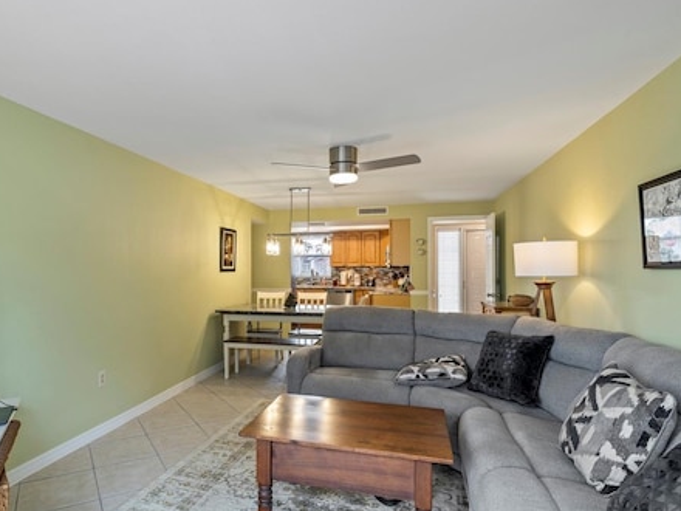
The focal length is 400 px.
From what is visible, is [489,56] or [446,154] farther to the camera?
[446,154]

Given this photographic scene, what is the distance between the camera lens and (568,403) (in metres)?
2.39

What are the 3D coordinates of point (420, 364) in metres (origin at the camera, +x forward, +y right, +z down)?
(3.09, 0.58, 0.85)

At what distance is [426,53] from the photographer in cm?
211

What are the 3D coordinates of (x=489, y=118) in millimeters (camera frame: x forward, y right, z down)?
(3035, 1010, -943)

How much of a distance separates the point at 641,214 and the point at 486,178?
8.14 feet

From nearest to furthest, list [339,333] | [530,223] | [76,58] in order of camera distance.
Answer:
1. [76,58]
2. [339,333]
3. [530,223]

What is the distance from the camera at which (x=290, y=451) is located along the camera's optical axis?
74.6 inches

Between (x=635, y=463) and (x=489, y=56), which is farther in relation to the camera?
(x=489, y=56)

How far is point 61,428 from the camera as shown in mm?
2512

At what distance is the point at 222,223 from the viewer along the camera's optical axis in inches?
202

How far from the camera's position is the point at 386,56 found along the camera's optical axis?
212cm

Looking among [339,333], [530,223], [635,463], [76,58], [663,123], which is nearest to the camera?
[635,463]

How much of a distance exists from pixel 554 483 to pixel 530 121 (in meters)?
2.44

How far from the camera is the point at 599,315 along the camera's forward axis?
3.12 m

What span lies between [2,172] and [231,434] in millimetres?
2416

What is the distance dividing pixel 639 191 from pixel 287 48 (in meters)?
2.19

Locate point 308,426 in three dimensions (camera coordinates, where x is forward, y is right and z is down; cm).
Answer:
(200, -18, 89)

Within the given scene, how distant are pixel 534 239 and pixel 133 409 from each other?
439cm

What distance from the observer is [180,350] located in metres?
4.05

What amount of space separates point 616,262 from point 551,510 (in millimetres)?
2001

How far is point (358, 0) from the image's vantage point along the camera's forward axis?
1671mm

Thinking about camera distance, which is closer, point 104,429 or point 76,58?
point 76,58
